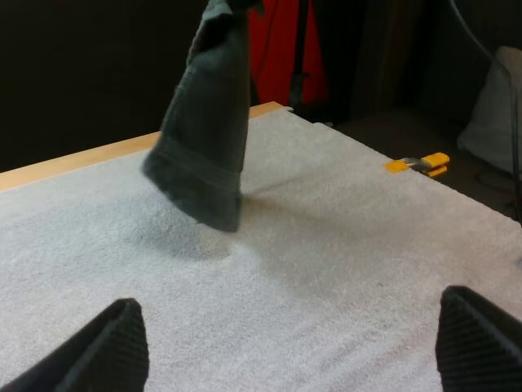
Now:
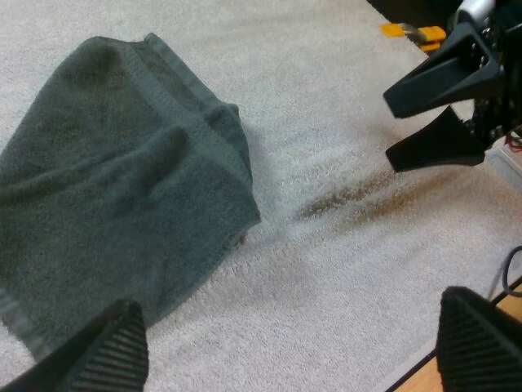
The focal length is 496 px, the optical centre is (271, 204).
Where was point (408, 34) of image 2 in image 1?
[412, 166]
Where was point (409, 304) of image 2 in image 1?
out of view
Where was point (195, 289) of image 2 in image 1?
out of view
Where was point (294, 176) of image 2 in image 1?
[328, 318]
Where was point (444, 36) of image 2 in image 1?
[447, 159]
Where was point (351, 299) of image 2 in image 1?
out of view
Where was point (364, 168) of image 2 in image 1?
[395, 297]
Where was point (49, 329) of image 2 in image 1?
out of view
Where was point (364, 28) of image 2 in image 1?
[370, 171]
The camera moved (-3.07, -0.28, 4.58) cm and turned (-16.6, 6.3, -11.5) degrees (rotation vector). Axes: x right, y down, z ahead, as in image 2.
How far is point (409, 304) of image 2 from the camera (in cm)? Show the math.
In image 1: out of view, so can't triangulate
Depth by eye ≈ 44.4 cm
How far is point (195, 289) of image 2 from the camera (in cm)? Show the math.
In image 1: out of view, so can't triangulate
Depth by eye ≈ 39.4 cm
